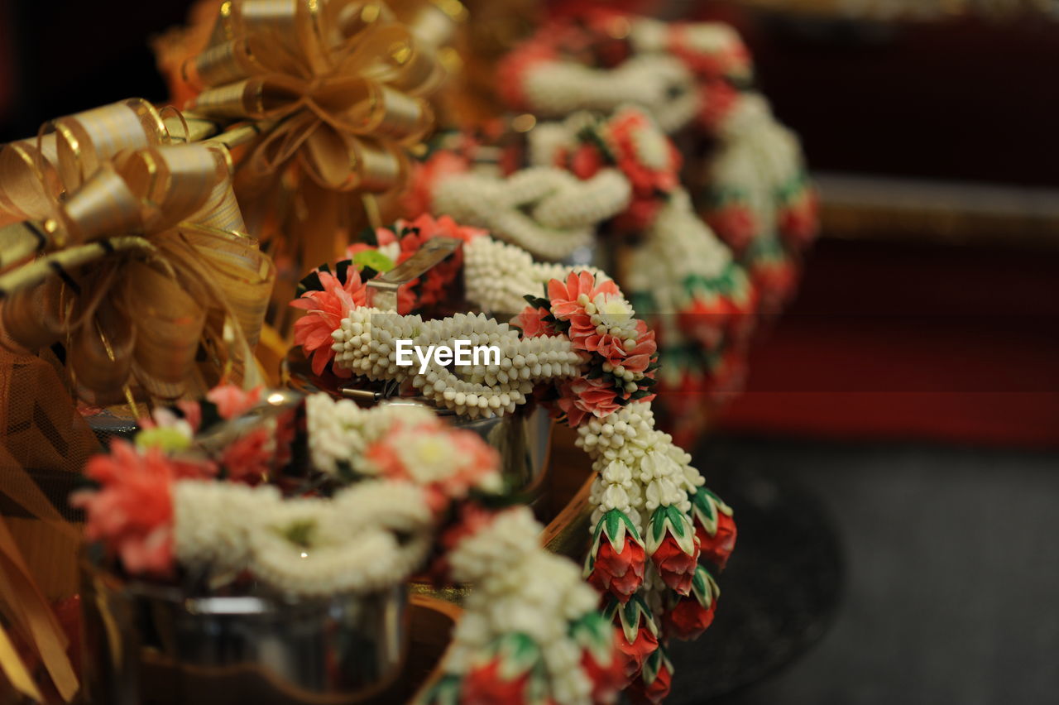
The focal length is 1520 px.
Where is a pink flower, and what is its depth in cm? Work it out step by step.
Position in the image: (435, 461)
Edges: (366, 449), (495, 470)
Span in the image = √((495 - 366)² + (470 - 449)²) = 131 px
True span ≈ 4.6 cm
Depth = focal length · true span / span in the image = 1520 · 4.6 / 131 = 53.4 cm
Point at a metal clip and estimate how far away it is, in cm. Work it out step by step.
Position in the image: (409, 272)
Edges: (367, 304), (453, 237)
Span in the image = √((453 - 367)² + (304 - 237)²) = 109 px
True span ≈ 4.9 cm
Depth = focal length · true span / span in the image = 1520 · 4.9 / 109 = 68.3 cm
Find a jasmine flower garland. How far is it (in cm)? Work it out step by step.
Position in the image: (617, 442)
Edges: (471, 238), (653, 693)
Span in the image = √((653 - 471)² + (693 - 238)²) = 490 px
True span ≈ 20.2 cm
Depth = focal length · true span / span in the image = 1520 · 20.2 / 490 = 62.7 cm
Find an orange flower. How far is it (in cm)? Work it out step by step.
Position in the image: (131, 507)
Edges: (116, 440), (147, 574)
Span in the image = √((147 - 116)² + (574 - 440)²) = 138 px
True span ≈ 4.6 cm
Depth = focal length · true span / span in the image = 1520 · 4.6 / 138 = 50.7 cm
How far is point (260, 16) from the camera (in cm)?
73.0
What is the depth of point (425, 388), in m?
0.619
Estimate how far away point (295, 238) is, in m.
0.821
